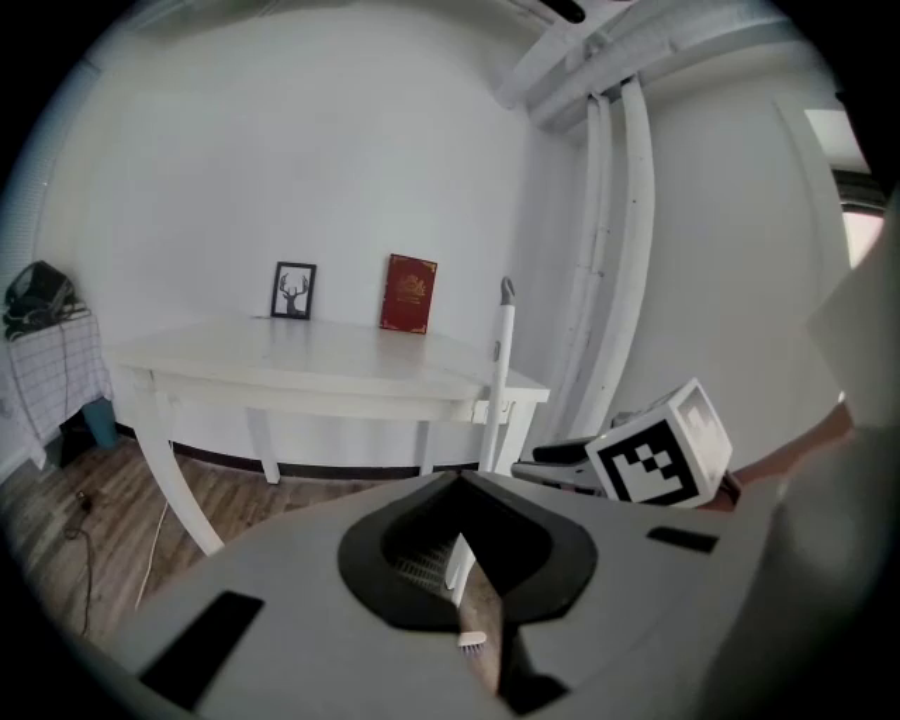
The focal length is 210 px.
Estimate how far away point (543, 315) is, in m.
0.98
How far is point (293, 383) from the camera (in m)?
0.21
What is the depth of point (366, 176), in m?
0.59
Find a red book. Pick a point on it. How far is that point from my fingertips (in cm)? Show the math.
Where the fingertips would meet: pixel (467, 459), depth ≈ 11.0 cm
Red book: pixel (411, 296), depth ≈ 73.6 cm
Ahead = object depth − fingertip depth = 73.6 − 11.0 = 62.6 cm
Right of the fingertips ≈ -15.9 cm
Down from the fingertips ≈ -29.2 cm
Distance = √(ahead² + right² + down²) = √(62.6² + (-15.9)² + (-29.2)²) = 70.9 cm
